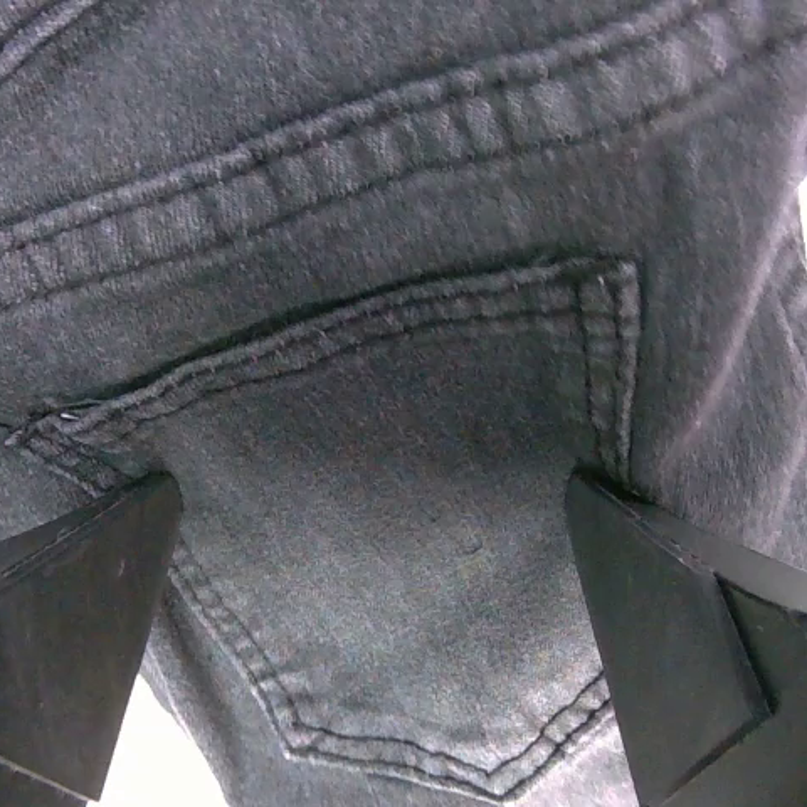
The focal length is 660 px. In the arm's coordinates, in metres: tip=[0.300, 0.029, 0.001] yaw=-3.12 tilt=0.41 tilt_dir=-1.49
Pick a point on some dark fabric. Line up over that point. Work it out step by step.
Dark fabric: pixel (365, 268)
Where the gripper would land: (372, 485)
Offset right in the picture ≈ 0.001 m
Offset up in the picture ≈ 0.053 m
Picture right, in the arm's axes = (cos(yaw), sin(yaw)) = (cos(-3.12), sin(-3.12)) = (-1.000, -0.022)
Picture up, in the arm's axes = (-sin(yaw), cos(yaw)) = (0.022, -1.000)
Move = offset right * picture right + offset up * picture up = 0.001 * (-1.000, -0.022) + 0.053 * (0.022, -1.000) = (0.000, -0.053) m
Goal = tip + move = (0.300, 0.029) + (0.000, -0.053) = (0.300, -0.024) m
Length of the move = sqrt(0.000^2 + (-0.053)^2) = 0.053 m
Already lined up (within 0.02 m)? 0.053 >= 0.02, so no
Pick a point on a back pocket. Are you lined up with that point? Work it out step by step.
Back pocket: pixel (372, 454)
Where the gripper would land: (372, 485)
Offset right in the picture ≈ 0.001 m
Offset up in the picture ≈ 0.014 m
Picture right, in the arm's axes = (cos(yaw), sin(yaw)) = (cos(-3.12), sin(-3.12)) = (-1.000, -0.022)
Picture up, in the arm's axes = (-sin(yaw), cos(yaw)) = (0.022, -1.000)
Move = offset right * picture right + offset up * picture up = 0.001 * (-1.000, -0.022) + 0.014 * (0.022, -1.000) = (-0.001, -0.014) m
Goal = tip + move = (0.300, 0.029) + (-0.001, -0.014) = (0.299, 0.015) m
Length of the move = sqrt((-0.001)^2 + (-0.014)^2) = 0.014 m
Lined up (within 0.02 m)? 0.014 < 0.02, so yes
